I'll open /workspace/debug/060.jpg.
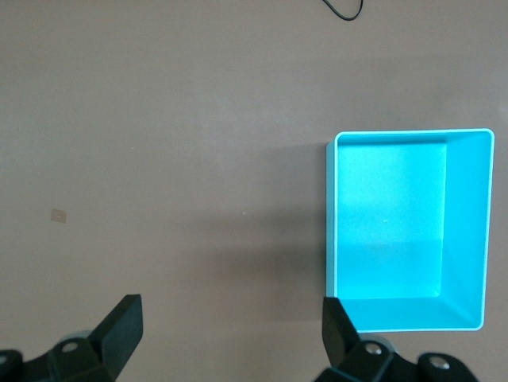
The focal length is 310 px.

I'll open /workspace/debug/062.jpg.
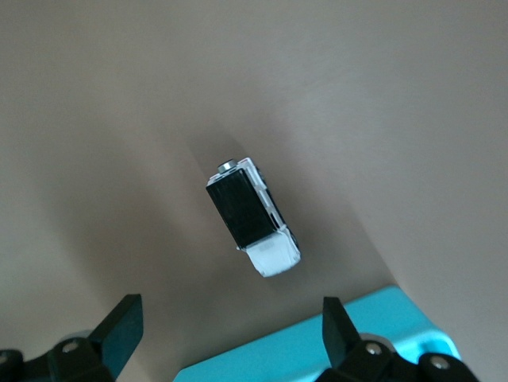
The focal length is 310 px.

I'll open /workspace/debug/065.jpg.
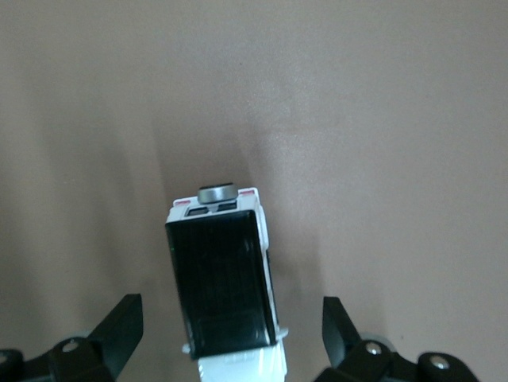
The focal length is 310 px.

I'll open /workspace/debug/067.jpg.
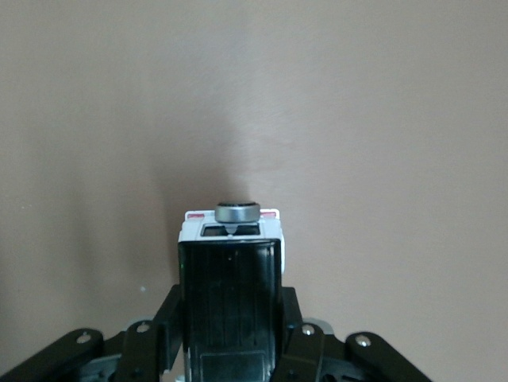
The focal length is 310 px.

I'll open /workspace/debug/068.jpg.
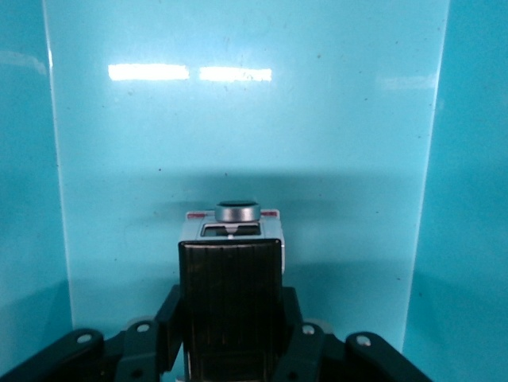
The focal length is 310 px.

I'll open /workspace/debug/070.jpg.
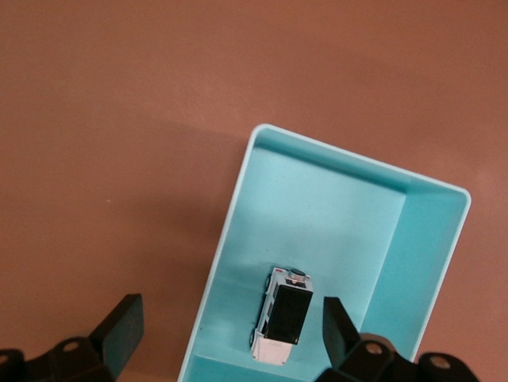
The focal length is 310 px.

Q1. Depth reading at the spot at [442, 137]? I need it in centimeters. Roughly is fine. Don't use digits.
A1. Forty-two centimetres

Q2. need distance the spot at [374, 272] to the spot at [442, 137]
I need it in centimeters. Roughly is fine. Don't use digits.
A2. Twenty-one centimetres

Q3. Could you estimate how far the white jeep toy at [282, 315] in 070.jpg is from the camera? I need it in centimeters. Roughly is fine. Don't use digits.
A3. Thirty-seven centimetres

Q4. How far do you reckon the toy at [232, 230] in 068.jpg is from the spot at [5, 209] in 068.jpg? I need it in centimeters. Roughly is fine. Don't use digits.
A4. Ten centimetres

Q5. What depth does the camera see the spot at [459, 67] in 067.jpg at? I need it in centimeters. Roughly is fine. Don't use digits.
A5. Twenty-three centimetres

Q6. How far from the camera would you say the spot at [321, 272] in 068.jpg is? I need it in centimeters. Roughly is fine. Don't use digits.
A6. Nineteen centimetres

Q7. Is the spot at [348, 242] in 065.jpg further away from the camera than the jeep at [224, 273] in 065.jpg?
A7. Yep

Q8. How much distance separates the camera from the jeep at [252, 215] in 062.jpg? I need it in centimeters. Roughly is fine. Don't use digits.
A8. Twenty-nine centimetres

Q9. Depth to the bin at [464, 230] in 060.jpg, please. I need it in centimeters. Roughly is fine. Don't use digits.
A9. Fifty-two centimetres

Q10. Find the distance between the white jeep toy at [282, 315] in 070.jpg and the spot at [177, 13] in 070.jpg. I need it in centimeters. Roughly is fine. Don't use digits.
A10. Thirty-nine centimetres

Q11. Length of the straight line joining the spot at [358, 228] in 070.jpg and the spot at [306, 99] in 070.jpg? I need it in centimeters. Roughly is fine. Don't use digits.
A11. Nineteen centimetres

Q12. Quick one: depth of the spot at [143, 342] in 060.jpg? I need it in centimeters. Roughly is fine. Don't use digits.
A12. Sixty centimetres

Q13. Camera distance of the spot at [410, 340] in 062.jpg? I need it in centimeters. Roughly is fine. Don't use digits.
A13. Twenty-five centimetres

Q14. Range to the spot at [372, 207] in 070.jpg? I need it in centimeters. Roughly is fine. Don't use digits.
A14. Forty-one centimetres

